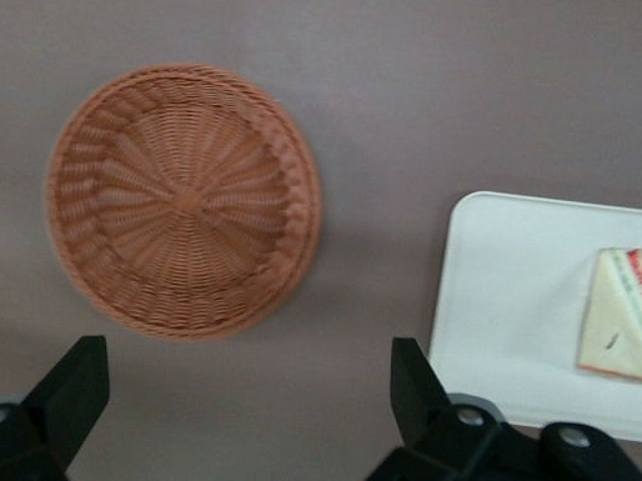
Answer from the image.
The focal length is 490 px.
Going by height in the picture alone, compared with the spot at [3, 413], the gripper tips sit higher.
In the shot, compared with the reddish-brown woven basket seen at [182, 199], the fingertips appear lower.
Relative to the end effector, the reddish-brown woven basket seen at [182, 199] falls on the left.
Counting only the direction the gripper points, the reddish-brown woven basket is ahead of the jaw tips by 38 cm.
